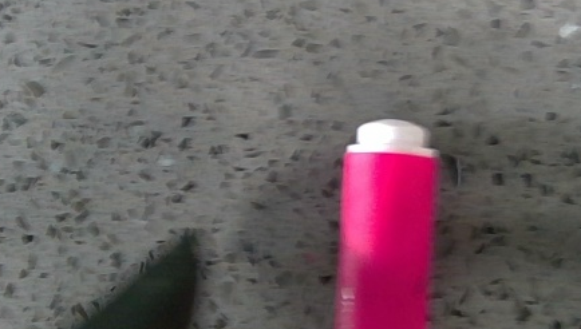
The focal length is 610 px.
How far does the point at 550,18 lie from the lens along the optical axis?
10.3 cm

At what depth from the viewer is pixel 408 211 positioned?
0.093 m

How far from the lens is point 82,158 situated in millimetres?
122

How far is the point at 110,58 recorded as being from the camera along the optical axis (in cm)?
12.2

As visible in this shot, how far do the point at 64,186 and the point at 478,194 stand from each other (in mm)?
79

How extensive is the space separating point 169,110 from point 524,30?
0.068 m

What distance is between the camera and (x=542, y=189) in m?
0.103

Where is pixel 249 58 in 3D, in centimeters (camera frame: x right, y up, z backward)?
(-0.8, 2.0, -11.5)

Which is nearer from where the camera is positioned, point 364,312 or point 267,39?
point 364,312

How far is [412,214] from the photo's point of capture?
0.094 m

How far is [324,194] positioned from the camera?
0.110m

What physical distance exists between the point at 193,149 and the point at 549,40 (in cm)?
6.9

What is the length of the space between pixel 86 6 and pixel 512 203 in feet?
0.301

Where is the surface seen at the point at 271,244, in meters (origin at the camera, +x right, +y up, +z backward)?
(-0.003, -0.014, -0.112)

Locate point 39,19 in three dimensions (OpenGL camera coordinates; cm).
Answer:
(-5.1, 3.0, -12.6)

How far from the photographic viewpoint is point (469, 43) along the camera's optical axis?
0.348 feet

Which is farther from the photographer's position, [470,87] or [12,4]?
[12,4]

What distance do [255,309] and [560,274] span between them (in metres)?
0.054

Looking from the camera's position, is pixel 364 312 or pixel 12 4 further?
pixel 12 4

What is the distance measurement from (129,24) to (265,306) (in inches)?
2.40

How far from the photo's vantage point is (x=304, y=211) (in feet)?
0.363
